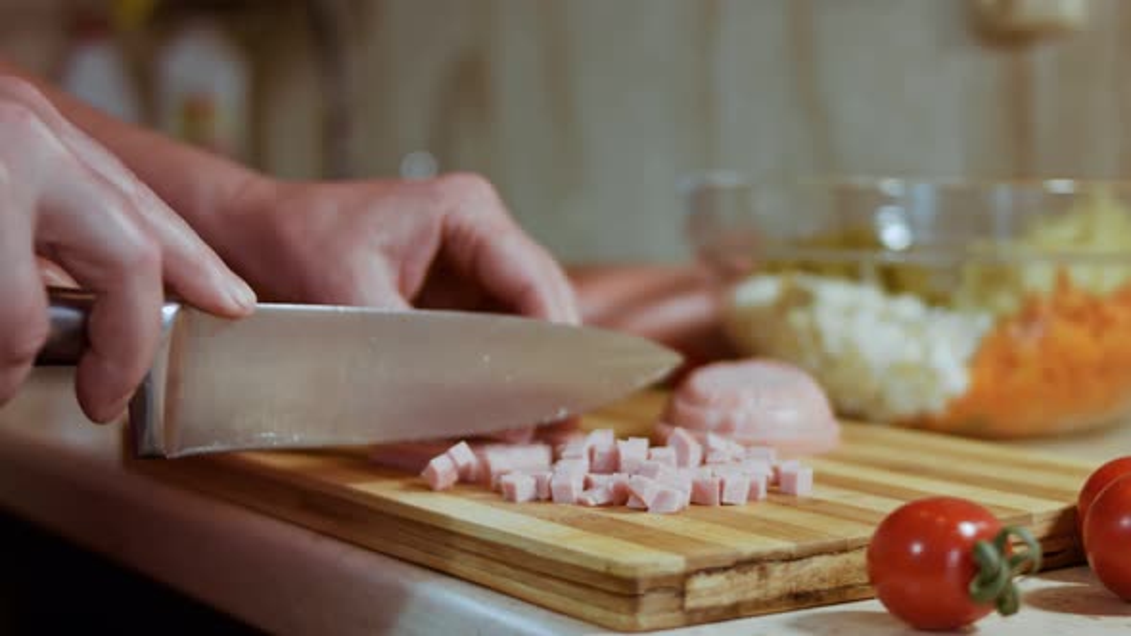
Prompt: How much farther away does the bottle in background located at [204, 89] sit than the chef's knife located at [359, 376]? In m, please.
Response: By about 0.96 metres.

Prompt: How much farther away does the surface at [687, 150] sit than the surface at [125, 253]? In m, please.
Response: By about 0.77 metres.

Prompt: What depth would a depth sensor at the camera report for the surface at [614, 177]? In m, please.
Response: Maybe 1.49 metres.

Prompt: Taking 0.9 metres as the threshold, is the surface at [825, 112] beyond it from the camera? (yes/no)
Response: Yes.

